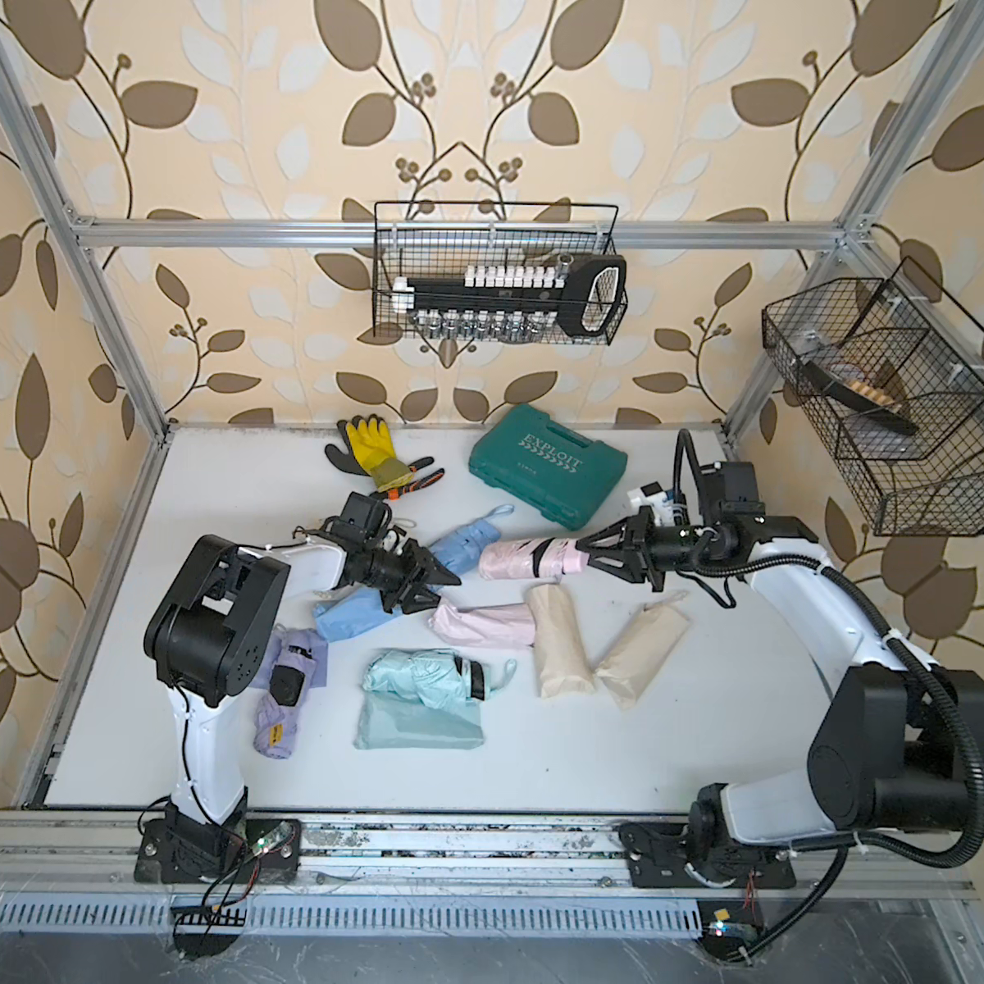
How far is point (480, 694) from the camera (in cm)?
85.4
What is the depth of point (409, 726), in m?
0.848
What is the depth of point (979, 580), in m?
0.739
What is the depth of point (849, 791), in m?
0.450
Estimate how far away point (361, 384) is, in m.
1.180
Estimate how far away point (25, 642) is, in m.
0.856
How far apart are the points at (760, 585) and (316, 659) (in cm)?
60.1
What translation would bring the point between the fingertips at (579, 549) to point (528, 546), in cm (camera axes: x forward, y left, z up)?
3.8, 6.2, 0.1
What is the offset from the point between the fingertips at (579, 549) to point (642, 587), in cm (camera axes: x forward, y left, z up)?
-4.9, -6.8, -4.4
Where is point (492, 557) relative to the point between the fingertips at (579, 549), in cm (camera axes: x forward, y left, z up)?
5.4, 11.2, -1.6
